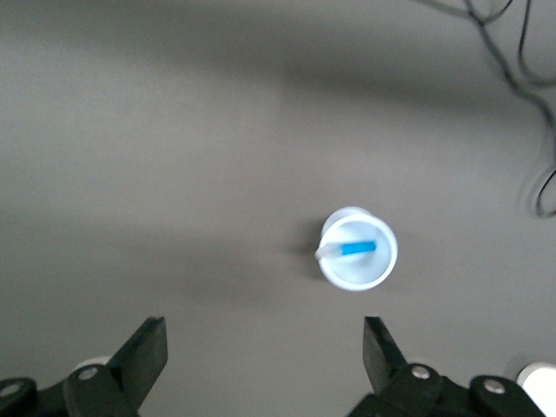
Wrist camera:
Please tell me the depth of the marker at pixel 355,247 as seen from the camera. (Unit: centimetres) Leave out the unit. 44.7
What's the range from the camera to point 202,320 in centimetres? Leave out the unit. 52.4
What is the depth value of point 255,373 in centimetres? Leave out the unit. 52.8
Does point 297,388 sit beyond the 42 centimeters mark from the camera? Yes
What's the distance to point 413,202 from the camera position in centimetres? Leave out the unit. 48.1
